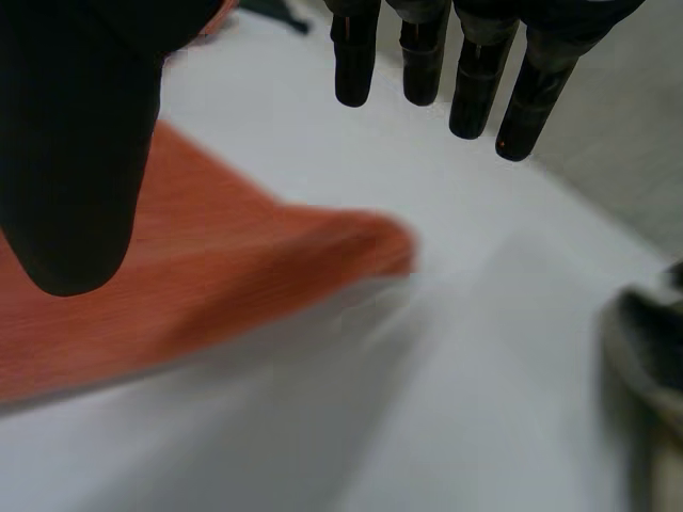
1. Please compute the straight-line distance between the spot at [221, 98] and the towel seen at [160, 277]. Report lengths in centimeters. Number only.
21.4
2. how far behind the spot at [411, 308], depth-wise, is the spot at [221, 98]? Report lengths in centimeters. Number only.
9.6
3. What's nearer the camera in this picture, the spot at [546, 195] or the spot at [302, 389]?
spot at [302, 389]
